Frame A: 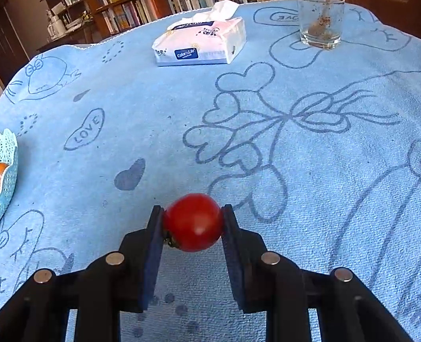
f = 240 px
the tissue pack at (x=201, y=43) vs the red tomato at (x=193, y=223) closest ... the red tomato
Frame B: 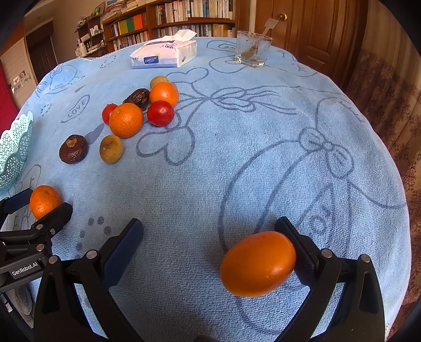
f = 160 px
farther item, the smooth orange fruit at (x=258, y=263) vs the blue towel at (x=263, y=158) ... the blue towel
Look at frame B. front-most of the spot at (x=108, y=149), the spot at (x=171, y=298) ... the spot at (x=171, y=298)
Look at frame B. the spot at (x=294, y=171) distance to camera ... 13 cm
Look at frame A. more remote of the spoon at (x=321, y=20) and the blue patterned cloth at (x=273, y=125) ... the spoon
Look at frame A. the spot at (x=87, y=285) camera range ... 6 cm
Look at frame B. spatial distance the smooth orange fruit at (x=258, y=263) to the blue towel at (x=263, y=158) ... 10 cm
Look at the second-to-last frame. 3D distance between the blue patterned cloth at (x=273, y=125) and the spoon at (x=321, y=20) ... 20 cm
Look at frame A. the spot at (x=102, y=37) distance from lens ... 176 cm
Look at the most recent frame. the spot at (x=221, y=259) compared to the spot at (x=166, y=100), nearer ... the spot at (x=221, y=259)
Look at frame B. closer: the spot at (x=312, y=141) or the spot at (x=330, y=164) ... the spot at (x=330, y=164)
